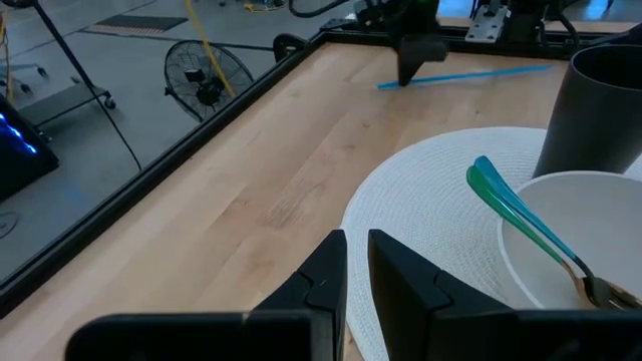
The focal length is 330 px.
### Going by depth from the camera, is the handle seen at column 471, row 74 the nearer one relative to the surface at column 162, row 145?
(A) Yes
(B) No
A

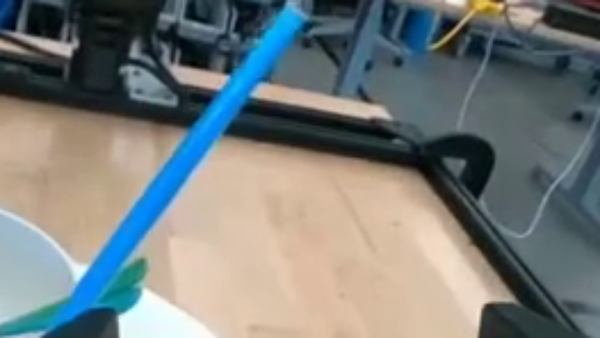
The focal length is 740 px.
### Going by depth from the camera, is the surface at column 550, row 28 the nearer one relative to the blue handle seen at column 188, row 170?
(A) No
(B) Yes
A

